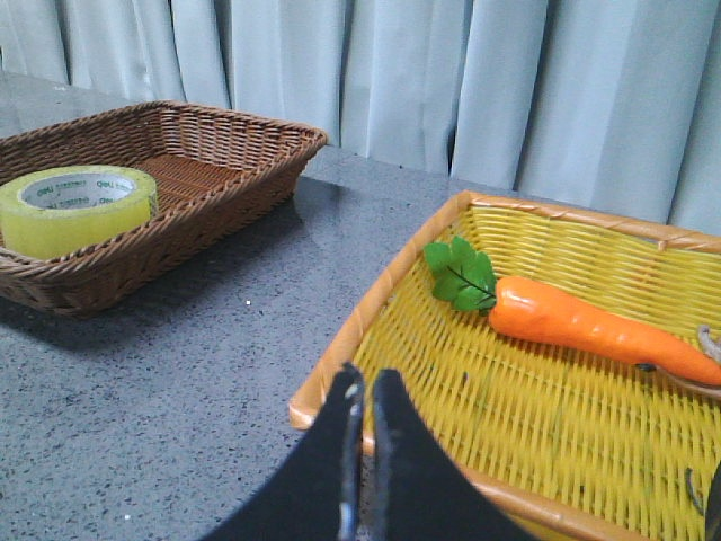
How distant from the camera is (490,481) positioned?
0.202 meters

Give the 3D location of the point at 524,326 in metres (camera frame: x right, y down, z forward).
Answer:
(0.103, 0.043, 0.356)

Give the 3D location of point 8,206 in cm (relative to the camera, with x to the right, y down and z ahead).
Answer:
(-24.4, -3.6, 38.1)

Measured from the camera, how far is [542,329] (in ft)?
1.153

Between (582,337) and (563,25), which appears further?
(563,25)

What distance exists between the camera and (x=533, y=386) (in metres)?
0.338

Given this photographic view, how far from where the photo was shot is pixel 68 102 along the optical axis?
0.868 meters

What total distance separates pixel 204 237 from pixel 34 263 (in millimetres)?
141

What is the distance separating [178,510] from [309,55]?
58.5 centimetres

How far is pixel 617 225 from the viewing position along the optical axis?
1.343ft

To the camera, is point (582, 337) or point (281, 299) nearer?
point (582, 337)

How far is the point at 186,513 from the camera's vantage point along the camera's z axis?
0.844ft

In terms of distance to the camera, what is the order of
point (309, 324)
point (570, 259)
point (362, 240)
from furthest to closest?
point (362, 240), point (570, 259), point (309, 324)

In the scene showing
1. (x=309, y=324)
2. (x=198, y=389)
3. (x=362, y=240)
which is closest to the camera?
(x=198, y=389)

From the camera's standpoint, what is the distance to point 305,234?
516mm

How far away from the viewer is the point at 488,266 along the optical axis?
1.259ft

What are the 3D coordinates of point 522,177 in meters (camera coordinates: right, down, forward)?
(0.187, -0.096, 0.656)

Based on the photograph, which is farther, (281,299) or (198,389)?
(281,299)

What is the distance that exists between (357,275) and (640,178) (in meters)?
0.332

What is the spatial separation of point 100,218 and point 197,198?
0.067 m

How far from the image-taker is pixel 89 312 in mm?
378

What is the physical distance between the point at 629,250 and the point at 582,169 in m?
0.226

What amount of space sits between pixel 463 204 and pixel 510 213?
1.49 inches
